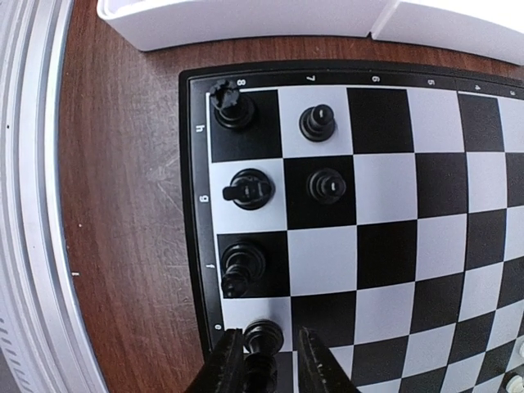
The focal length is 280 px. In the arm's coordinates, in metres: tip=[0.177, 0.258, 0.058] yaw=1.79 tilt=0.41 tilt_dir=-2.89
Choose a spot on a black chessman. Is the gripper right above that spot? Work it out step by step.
Black chessman: pixel (263, 335)
Where the gripper would land: (271, 310)
Error right in the picture ≈ -0.004 m
Error up in the picture ≈ -0.005 m
Picture right, in the arm's axes = (cos(yaw), sin(yaw)) = (cos(1.79), sin(1.79)) = (-0.217, 0.976)
Picture up, in the arm's axes = (-sin(yaw), cos(yaw)) = (-0.976, -0.217)
Move = error right · picture right + error up · picture up = -0.004 · (-0.217, 0.976) + (-0.005) · (-0.976, -0.217) = (0.006, -0.003) m
New position = tip + move = (0.177, 0.258) + (0.006, -0.003) = (0.183, 0.255) m
Length of the move = √(0.006² + (-0.003)²) = 0.007 m
Lined up (within 0.02 m)? 0.007 < 0.02, so yes
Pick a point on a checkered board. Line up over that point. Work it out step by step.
Checkered board: pixel (404, 272)
Where the gripper would land: (271, 310)
Error right in the picture ≈ 0.065 m
Error up in the picture ≈ 0.015 m
Picture right, in the arm's axes = (cos(yaw), sin(yaw)) = (cos(1.79), sin(1.79)) = (-0.217, 0.976)
Picture up, in the arm's axes = (-sin(yaw), cos(yaw)) = (-0.976, -0.217)
Move = error right · picture right + error up · picture up = 0.065 · (-0.217, 0.976) + 0.015 · (-0.976, -0.217) = (-0.029, 0.060) m
New position = tip + move = (0.177, 0.258) + (-0.029, 0.060) = (0.148, 0.318) m
Length of the move = √((-0.029)² + 0.060²) = 0.067 m
Lined up already (within 0.02 m)? 0.067 ≥ 0.02, so no
